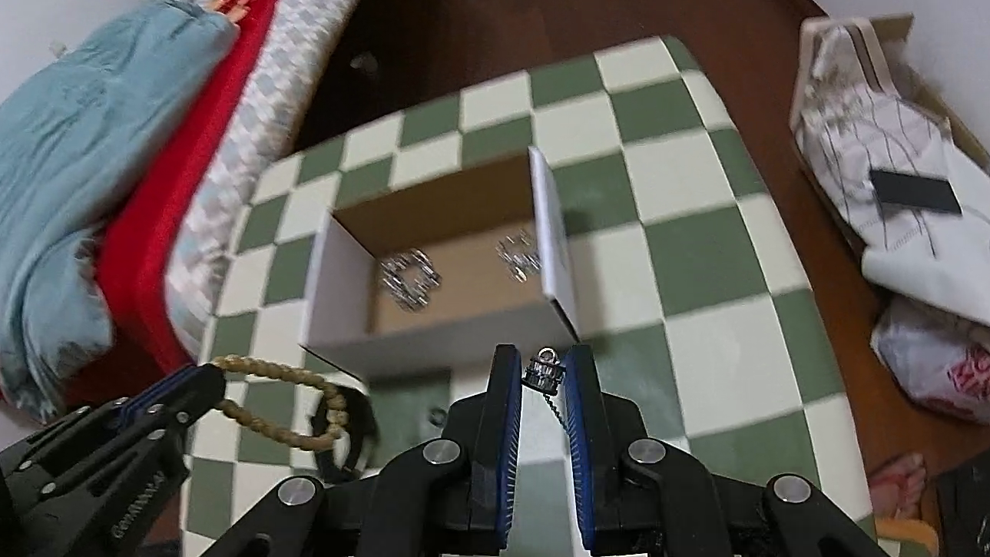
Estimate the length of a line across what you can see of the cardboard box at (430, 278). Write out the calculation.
Actual size ~ 13.5 cm
Endpoints: (415, 184), (445, 367)
Size in the image = sqrt((445 - 415)**2 + (367 - 184)**2) = 185 px
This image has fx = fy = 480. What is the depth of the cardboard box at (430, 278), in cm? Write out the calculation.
Depth = focal length * actual size / size in the image = 480 * 13.5 / 185 = 35.0 cm
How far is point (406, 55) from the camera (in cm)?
149.9
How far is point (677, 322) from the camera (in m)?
0.298
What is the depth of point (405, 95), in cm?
134.6
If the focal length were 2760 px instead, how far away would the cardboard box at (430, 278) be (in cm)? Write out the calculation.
Depth = focal length * actual size / size in the image = 2760 * 13.5 / 185 = 201.4 cm
